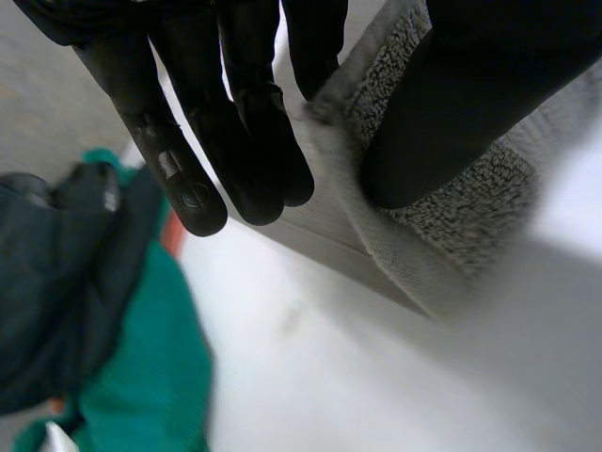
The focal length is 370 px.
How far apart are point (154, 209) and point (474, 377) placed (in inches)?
13.02

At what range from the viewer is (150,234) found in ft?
1.273

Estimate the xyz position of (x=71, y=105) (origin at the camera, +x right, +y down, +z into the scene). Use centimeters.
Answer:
(-38.5, -20.7, 61.3)

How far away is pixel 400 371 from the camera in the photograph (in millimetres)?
239

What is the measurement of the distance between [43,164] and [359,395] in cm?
64.2

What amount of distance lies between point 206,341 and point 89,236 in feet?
0.475

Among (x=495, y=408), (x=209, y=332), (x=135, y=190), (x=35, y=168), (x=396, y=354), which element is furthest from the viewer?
(x=35, y=168)

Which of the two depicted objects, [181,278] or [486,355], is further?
[181,278]

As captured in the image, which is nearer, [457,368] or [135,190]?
[457,368]

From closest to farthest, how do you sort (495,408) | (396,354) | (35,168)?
(495,408) → (396,354) → (35,168)

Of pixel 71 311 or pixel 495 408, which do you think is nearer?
pixel 495 408

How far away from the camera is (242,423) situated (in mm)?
282

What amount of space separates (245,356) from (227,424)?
5.3 cm

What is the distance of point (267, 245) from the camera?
1.051 ft

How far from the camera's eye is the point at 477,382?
21.7 cm

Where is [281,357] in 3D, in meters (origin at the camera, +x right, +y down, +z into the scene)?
(-0.015, 0.098, 0.281)

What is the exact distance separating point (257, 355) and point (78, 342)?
7.63 inches

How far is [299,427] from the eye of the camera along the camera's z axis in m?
0.258

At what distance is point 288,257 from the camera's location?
30.7 cm

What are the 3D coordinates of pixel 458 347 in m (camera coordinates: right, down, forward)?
(0.097, 0.073, 0.227)

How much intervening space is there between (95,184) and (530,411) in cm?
41.7

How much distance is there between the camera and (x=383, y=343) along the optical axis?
249 millimetres

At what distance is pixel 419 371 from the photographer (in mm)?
233
